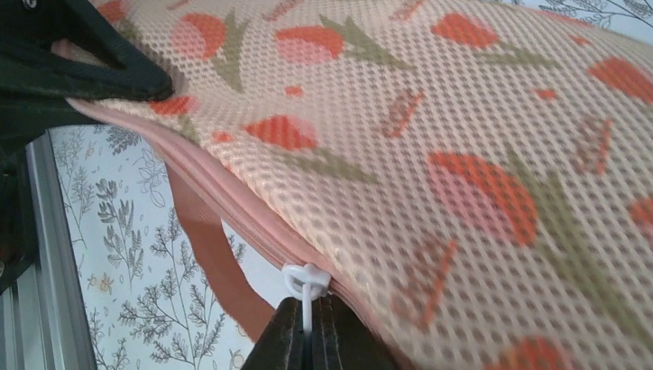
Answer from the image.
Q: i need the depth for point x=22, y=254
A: The camera is 30.3cm from point x=22, y=254.
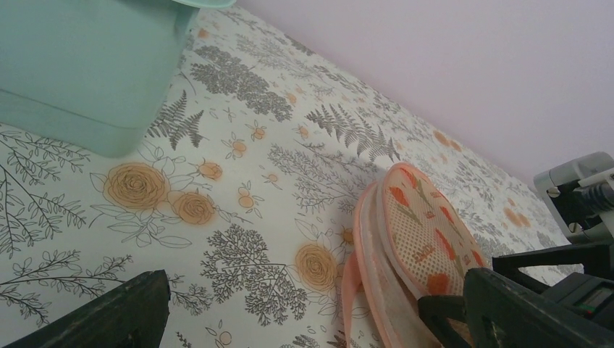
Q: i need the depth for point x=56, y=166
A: The camera is 19.3cm from point x=56, y=166.
